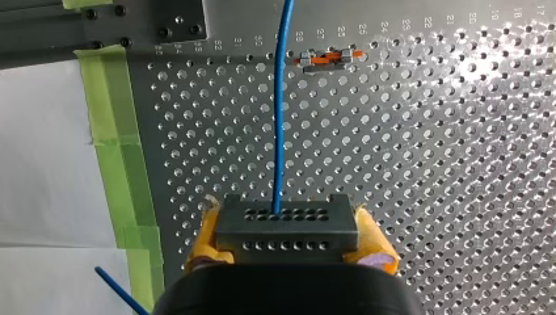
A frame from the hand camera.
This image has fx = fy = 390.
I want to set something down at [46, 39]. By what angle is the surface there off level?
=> 4°
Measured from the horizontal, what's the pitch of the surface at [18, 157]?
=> 3°
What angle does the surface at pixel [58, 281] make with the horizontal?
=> 4°
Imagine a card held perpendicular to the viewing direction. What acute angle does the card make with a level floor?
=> 13°
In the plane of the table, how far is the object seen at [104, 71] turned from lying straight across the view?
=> 84°
